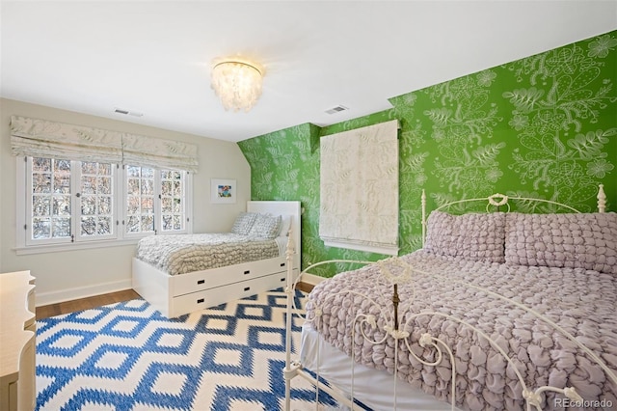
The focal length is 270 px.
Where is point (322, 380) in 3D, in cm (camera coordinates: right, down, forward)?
(9, 111, 172)

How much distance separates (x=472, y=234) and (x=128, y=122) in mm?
4197

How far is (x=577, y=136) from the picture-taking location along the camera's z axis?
1.98 m

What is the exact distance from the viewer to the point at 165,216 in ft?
13.3

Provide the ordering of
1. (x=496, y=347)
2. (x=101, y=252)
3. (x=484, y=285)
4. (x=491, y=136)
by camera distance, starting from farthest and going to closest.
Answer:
1. (x=101, y=252)
2. (x=491, y=136)
3. (x=484, y=285)
4. (x=496, y=347)

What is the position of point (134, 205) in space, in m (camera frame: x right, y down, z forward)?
(-2.40, 0.01, 3.74)

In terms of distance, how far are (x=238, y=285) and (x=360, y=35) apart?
2.77 meters

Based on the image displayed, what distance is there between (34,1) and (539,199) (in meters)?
3.54

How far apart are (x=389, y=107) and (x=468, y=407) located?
281cm

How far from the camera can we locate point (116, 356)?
2.07 metres

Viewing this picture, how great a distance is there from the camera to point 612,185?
1876 mm

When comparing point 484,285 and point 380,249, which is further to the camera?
point 380,249

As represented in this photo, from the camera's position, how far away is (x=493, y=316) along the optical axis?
106cm

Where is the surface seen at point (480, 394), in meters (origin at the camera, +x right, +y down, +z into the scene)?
(0.58, 0.64, 0.92)

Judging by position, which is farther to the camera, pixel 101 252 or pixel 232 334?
pixel 101 252

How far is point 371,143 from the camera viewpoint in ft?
10.4

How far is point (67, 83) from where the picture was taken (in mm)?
2480

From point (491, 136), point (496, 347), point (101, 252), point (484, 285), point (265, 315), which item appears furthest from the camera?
point (101, 252)

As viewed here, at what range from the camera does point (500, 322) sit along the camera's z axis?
39.6 inches

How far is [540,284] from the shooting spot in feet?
4.93

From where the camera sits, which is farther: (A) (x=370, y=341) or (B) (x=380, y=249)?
(B) (x=380, y=249)

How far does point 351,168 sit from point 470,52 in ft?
5.50

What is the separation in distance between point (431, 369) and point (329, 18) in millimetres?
1835
